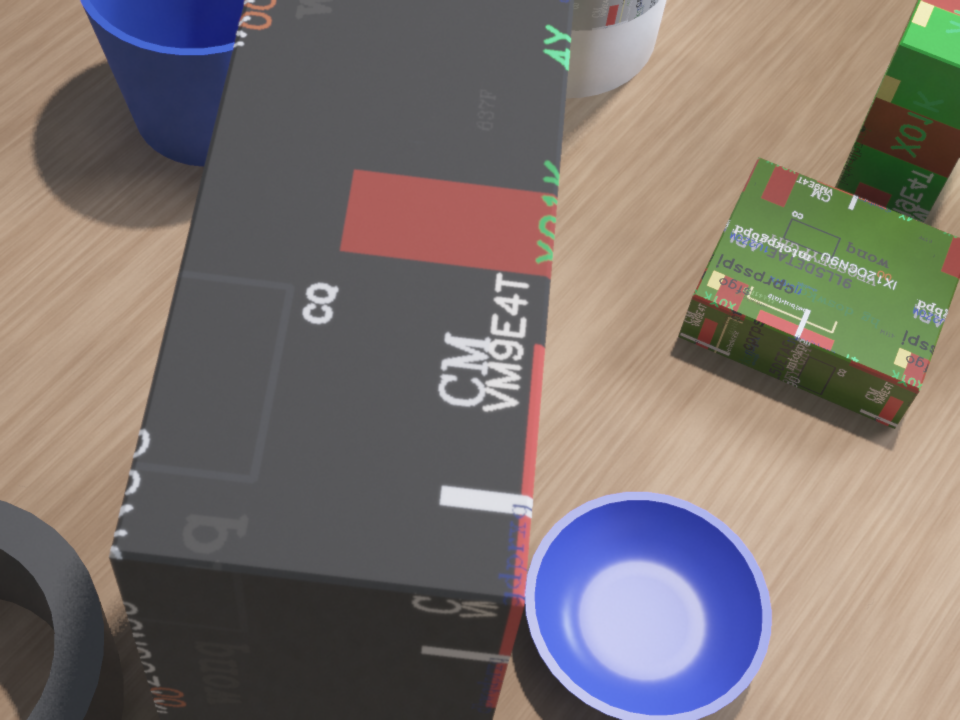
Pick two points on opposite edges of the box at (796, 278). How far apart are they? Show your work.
Actual size ≈ 8.6 cm
Opposite edges: (717, 245), (938, 338)
Size in pixels = √((938 − 717)² + (338 − 245)²) = 240 px
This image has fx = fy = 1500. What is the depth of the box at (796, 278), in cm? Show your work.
Distance from the camera = focal length × actual size ÷ size in pixels = 1500 × 8.6 ÷ 240 = 53.8 cm
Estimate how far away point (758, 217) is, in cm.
56.5
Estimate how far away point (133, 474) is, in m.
0.200
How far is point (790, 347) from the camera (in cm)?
54.3
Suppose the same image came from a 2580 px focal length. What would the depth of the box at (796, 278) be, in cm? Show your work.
Distance from the camera = focal length × actual size ÷ size in pixels = 2580 × 8.6 ÷ 240 = 92.5 cm
